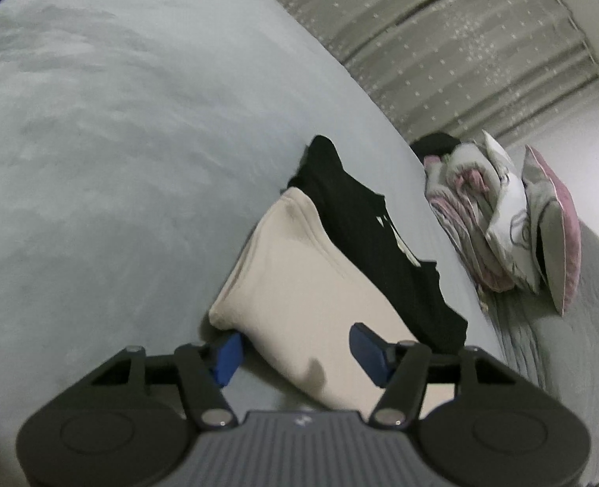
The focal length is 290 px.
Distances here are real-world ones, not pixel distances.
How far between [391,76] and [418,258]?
210.8 cm

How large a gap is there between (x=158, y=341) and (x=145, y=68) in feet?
0.745

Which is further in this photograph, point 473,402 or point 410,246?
point 410,246

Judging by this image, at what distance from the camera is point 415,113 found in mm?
2102

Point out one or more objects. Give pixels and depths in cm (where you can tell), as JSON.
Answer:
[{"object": "folded cream garment", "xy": [296, 298], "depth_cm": 18.6}, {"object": "folded black garment", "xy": [375, 235]}, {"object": "grey blanket", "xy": [119, 168], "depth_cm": 14.5}]

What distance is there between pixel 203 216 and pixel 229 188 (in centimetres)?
3.9

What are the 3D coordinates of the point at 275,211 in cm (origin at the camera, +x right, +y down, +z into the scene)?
(-1.8, -2.4, 22.0)

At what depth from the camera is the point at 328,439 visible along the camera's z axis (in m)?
0.050

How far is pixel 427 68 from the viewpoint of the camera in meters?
1.876

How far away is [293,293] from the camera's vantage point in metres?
0.186

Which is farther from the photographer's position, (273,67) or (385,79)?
(385,79)

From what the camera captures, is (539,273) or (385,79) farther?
(385,79)

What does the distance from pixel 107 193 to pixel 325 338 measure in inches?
6.16

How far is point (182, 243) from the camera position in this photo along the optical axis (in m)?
0.157

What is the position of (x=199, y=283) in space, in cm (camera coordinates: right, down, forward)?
(-5.4, 2.1, 15.3)

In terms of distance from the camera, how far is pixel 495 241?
2.594 ft

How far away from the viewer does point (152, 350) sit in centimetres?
11.5

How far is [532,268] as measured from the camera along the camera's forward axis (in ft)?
2.605
